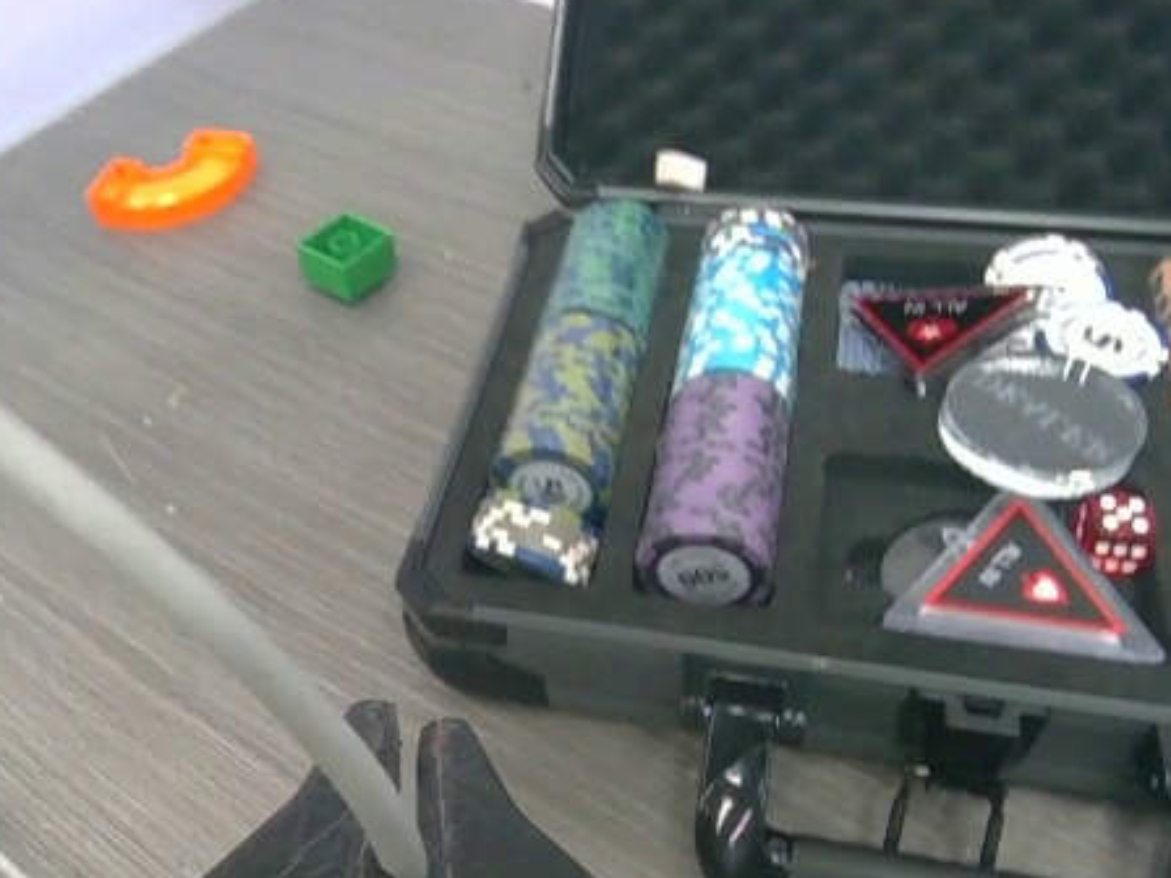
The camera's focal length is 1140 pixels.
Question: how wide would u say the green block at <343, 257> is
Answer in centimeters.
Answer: Just about 4.3 centimeters.

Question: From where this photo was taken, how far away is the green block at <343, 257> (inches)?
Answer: The depth is 19.9 inches.

